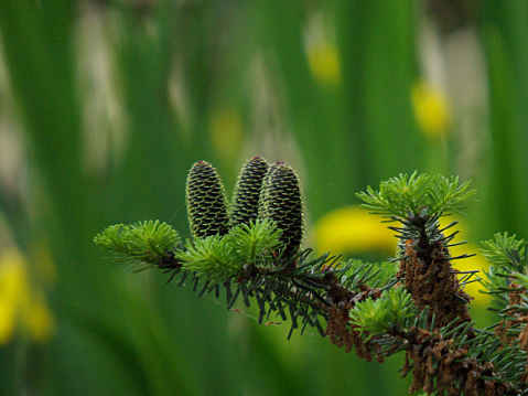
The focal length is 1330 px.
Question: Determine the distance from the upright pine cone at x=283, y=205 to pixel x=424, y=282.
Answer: 8.0 cm

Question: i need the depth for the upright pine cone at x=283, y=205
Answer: 65.6 cm

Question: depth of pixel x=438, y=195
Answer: 63.5 cm

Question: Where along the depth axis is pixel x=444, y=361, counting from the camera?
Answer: 62.1 cm

